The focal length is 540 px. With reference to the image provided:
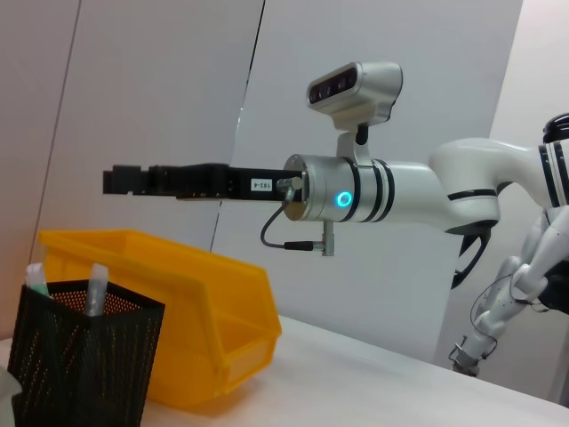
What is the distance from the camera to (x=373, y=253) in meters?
0.874

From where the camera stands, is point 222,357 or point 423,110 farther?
point 423,110

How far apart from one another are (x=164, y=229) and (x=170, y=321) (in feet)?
1.104

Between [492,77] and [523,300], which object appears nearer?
[492,77]

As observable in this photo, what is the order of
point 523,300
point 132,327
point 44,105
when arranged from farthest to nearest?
point 523,300, point 44,105, point 132,327

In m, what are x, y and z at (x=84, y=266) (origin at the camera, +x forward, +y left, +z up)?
(0.503, 0.179, -0.047)

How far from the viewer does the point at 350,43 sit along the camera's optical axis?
2.905 feet

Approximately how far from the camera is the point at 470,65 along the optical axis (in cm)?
83.9

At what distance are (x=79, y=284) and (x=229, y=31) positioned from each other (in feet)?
1.783

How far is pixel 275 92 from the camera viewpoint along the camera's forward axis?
91.9cm

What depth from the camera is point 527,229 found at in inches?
94.21

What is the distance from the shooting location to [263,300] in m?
0.579

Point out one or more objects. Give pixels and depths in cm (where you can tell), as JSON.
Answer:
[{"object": "black mesh pen holder", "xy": [80, 365]}, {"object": "yellow trash can", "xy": [204, 302], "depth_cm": 46.1}]

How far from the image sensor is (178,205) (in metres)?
0.816

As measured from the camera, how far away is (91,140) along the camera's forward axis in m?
0.608

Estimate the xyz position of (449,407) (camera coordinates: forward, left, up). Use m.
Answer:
(0.640, -0.200, -0.225)

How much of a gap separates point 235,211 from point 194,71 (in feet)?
0.860

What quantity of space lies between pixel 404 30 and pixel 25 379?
736mm
